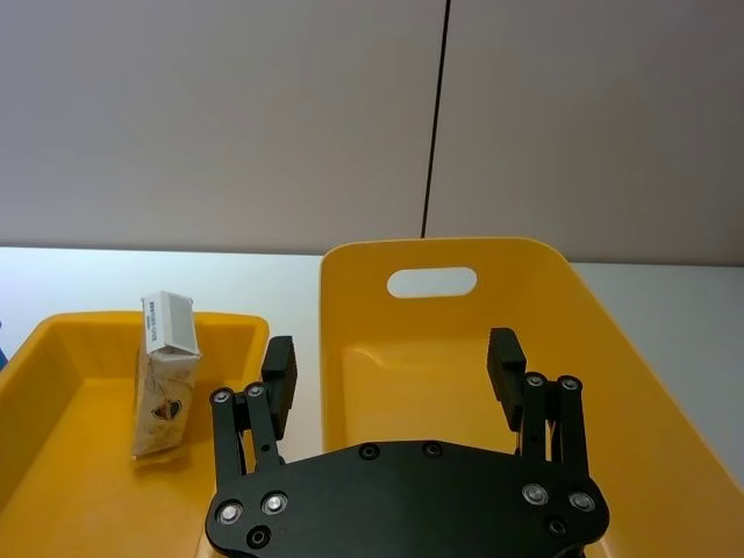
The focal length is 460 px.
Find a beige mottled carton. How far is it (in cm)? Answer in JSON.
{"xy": [161, 385], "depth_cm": 30.3}
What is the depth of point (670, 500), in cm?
27.1
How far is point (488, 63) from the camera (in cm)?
43.8
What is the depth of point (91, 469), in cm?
33.6
